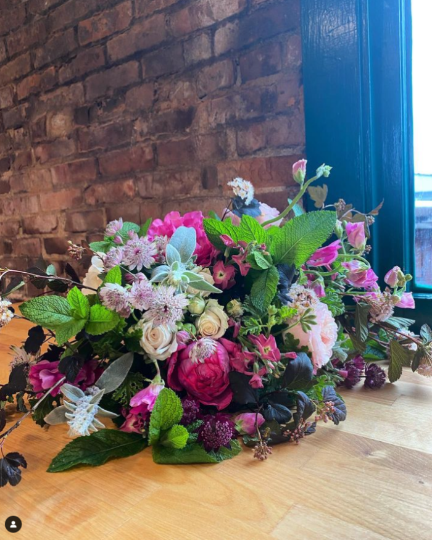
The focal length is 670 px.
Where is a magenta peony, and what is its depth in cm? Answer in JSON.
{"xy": [202, 376], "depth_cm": 74.5}
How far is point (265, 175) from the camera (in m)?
1.176
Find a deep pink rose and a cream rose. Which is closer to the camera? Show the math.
Deep pink rose: pixel (186, 221), depth: about 85.8 cm
Cream rose: pixel (212, 321), depth: about 76.3 cm
Compare the depths: 76.3 < 85.8
Closer: cream rose
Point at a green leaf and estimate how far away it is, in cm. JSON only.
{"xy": [97, 449], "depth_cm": 72.1}
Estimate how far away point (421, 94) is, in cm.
107.1
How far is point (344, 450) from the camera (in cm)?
71.6
